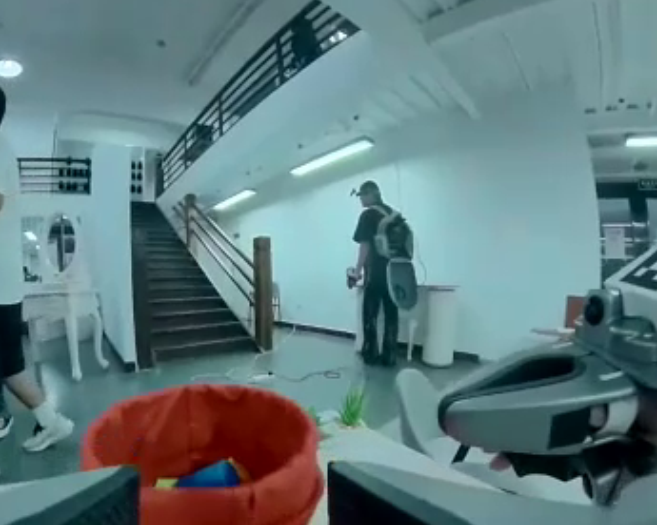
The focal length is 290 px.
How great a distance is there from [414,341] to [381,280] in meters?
0.79

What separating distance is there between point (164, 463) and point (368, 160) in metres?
3.90

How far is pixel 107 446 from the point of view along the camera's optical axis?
14.1cm

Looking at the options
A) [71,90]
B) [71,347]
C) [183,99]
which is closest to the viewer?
[71,347]

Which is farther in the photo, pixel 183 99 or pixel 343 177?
pixel 183 99

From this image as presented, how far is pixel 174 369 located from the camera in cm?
209.8

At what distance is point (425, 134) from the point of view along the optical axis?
3.29 meters

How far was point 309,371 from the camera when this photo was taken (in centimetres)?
238.0

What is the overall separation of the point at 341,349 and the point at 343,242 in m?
1.42

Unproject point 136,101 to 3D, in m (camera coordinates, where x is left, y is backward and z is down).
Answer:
(3.928, -5.290, -3.894)

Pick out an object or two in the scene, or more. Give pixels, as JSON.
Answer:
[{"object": "container", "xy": [206, 486]}]

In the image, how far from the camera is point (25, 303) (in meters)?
1.51

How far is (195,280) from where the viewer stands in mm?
3651

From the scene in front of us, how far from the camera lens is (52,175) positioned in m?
4.18

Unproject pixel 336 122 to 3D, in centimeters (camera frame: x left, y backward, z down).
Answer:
(-14.3, -331.4, -158.1)

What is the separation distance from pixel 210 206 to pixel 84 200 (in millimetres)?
2672

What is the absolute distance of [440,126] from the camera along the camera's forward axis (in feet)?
10.40

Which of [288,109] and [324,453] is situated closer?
[324,453]
